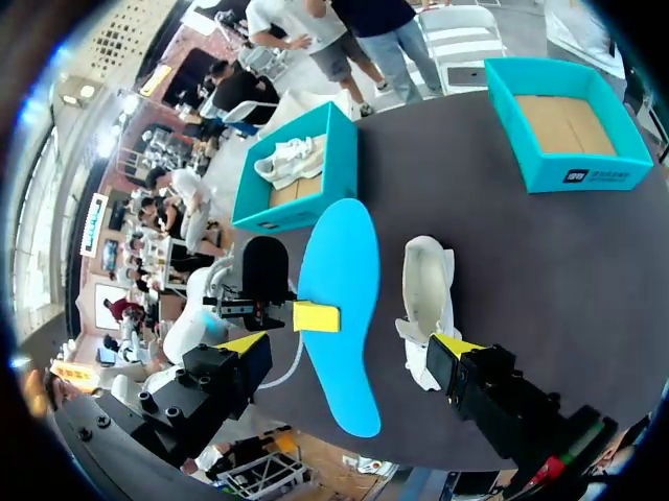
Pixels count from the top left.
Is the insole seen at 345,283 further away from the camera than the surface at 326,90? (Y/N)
N
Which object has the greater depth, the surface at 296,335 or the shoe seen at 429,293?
the surface at 296,335
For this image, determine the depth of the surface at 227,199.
107.6 in
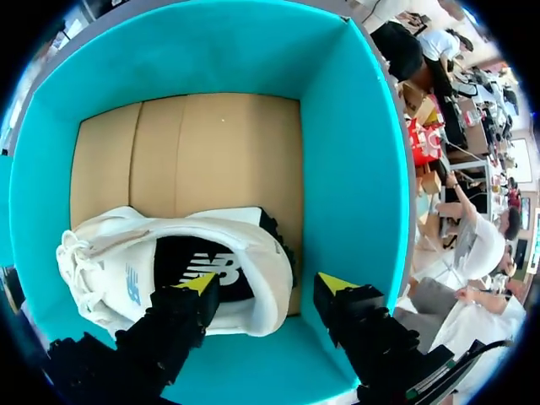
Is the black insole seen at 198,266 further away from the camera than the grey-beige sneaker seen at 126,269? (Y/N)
Y
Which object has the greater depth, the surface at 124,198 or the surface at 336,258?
the surface at 124,198
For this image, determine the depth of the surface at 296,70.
5.7 in
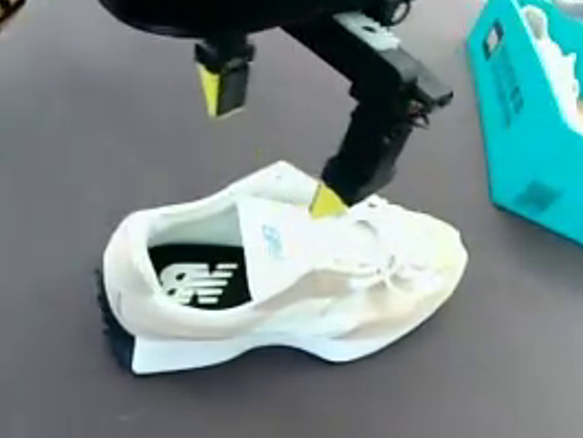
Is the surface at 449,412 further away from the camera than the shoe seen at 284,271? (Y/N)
Y
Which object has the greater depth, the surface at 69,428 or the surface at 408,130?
the surface at 69,428
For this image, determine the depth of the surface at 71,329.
12.5 in
